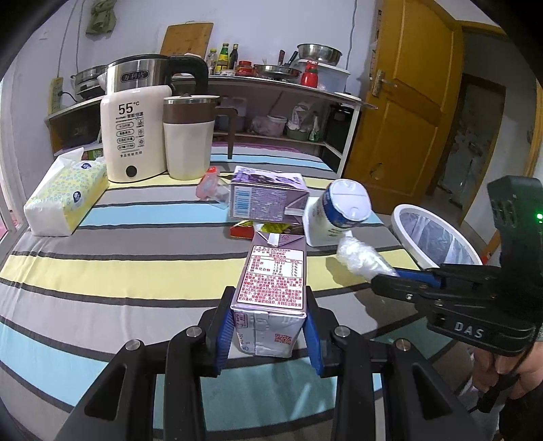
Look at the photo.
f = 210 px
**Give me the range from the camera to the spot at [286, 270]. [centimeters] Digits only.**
11.6

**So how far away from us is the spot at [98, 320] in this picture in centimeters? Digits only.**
11.7

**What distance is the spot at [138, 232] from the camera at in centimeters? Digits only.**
20.4

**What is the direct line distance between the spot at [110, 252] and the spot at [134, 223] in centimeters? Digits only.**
5.2

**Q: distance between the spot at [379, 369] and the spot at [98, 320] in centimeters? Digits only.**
19.2

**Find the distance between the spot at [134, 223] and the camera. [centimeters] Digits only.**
21.4

